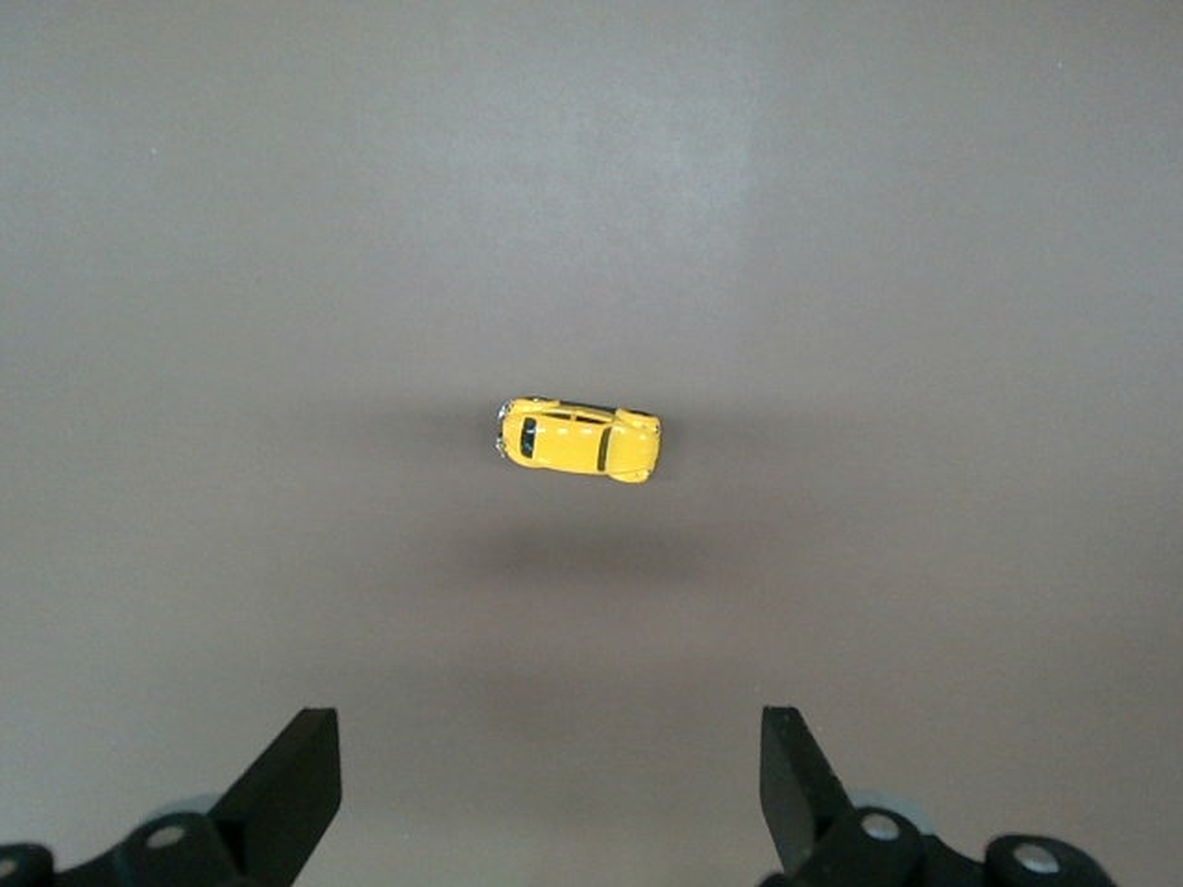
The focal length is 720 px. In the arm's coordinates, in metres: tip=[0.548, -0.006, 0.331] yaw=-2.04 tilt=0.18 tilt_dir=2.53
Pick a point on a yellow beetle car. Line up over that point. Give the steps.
Yellow beetle car: at (561, 435)
Spot straight below the gripper: (592, 421)
Offset right in the picture ≈ -0.020 m
Offset up in the picture ≈ -0.008 m
Picture right, in the arm's axes = (cos(yaw), sin(yaw)) = (cos(-2.04), sin(-2.04)) = (-0.452, -0.892)
Picture up, in the arm's axes = (-sin(yaw), cos(yaw)) = (0.892, -0.452)
Move = offset right × picture right + offset up × picture up = -0.020 × (-0.452, -0.892) + (-0.008) × (0.892, -0.452) = (0.002, 0.021) m
Target = tip + move = (0.548, -0.006) + (0.002, 0.021) = (0.550, 0.015) m
Length of the move = √(0.002² + 0.021²) = 0.021 m
Lined up already (within 0.02 m)? 0.021 ≥ 0.02, so no
